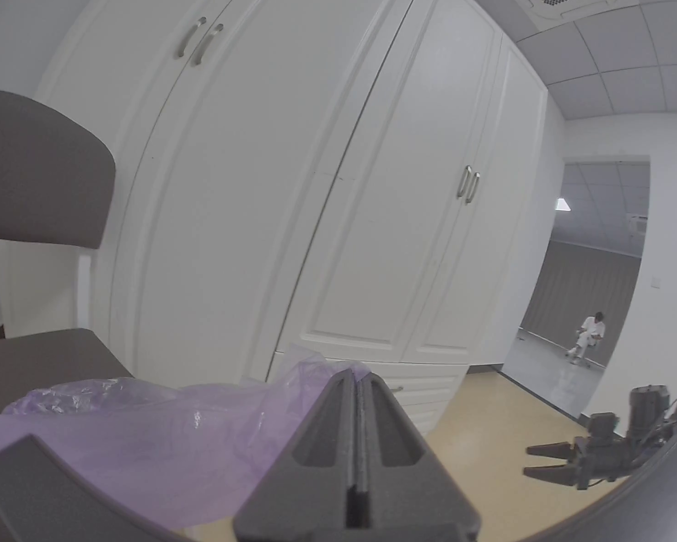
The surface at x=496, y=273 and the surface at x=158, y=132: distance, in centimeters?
109.9 centimeters.
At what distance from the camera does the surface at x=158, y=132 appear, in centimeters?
36.1 centimeters.
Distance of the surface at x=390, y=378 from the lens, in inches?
28.6 inches.
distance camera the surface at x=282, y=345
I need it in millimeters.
572 millimeters.
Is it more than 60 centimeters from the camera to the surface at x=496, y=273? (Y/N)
Y.
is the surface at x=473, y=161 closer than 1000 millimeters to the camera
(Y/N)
Y.
